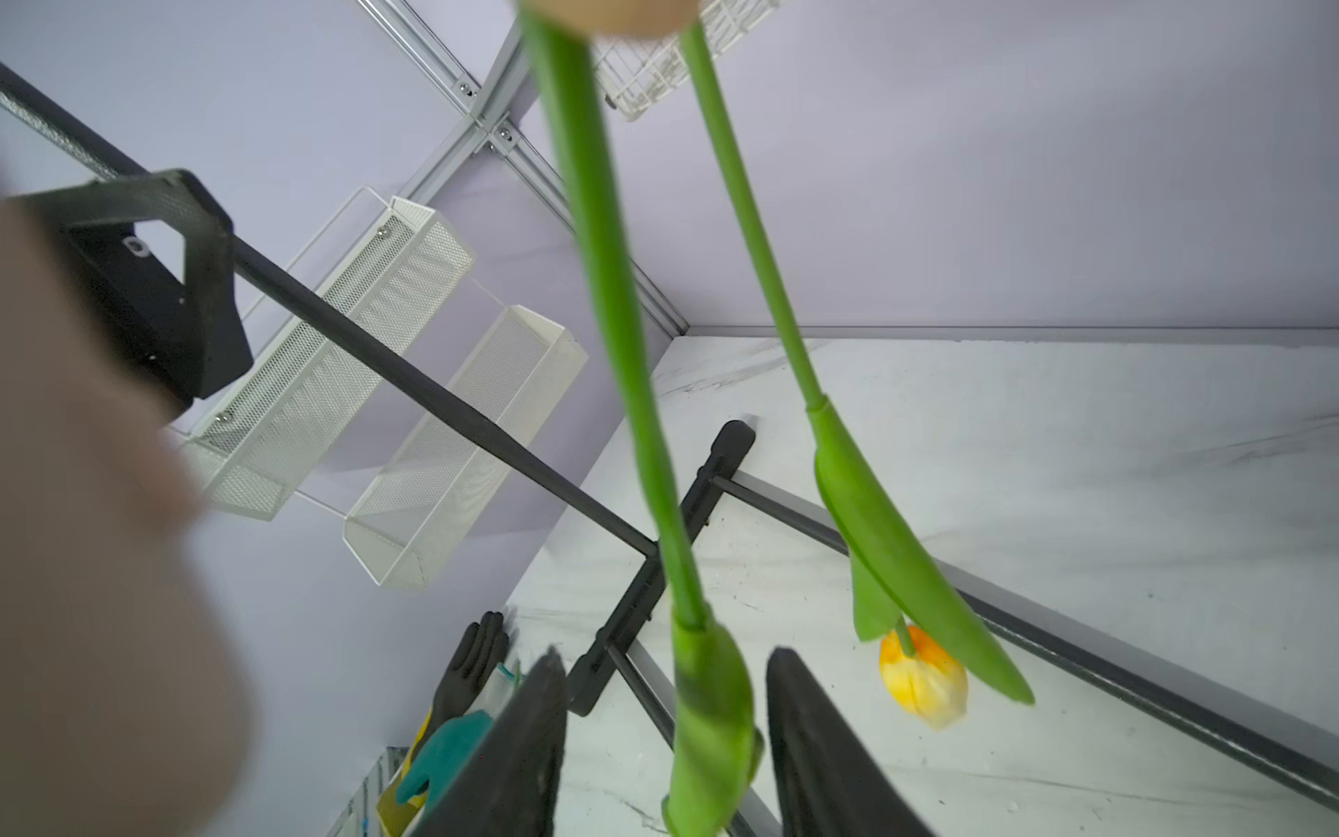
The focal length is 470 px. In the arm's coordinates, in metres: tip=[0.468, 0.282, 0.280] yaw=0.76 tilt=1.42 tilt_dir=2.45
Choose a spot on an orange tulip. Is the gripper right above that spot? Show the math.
Orange tulip: at (927, 678)
Spot straight below the gripper: below the picture
Error right in the picture ≈ 0.022 m
Error up in the picture ≈ 0.042 m
Picture right, in the arm's axes = (cos(yaw), sin(yaw)) = (cos(0.76), sin(0.76)) = (0.725, 0.689)
Picture up, in the arm's axes = (-sin(yaw), cos(yaw)) = (-0.689, 0.725)
Move = error right × picture right + error up × picture up = 0.022 × (0.725, 0.689) + 0.042 × (-0.689, 0.725) = (-0.013, 0.046) m
New position = tip + move = (0.468, 0.282) + (-0.013, 0.046) = (0.455, 0.328) m
Length of the move = √((-0.013)² + 0.046²) = 0.048 m
Lined up (within 0.02 m)? 0.048 ≥ 0.02, so no
